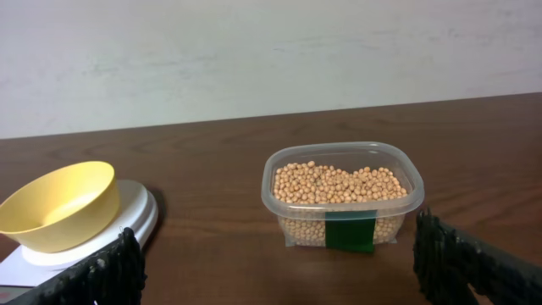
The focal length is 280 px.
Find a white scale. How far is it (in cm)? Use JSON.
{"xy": [29, 267], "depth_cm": 29.4}
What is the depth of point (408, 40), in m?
0.522
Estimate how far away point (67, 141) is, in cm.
64.0
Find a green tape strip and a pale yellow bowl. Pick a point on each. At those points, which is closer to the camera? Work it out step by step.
Green tape strip: at (349, 233), depth ≈ 27.2 cm
Pale yellow bowl: at (63, 207), depth ≈ 33.8 cm
Comparison: 27.2 < 33.8
Closer to the camera: green tape strip
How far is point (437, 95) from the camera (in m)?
0.571
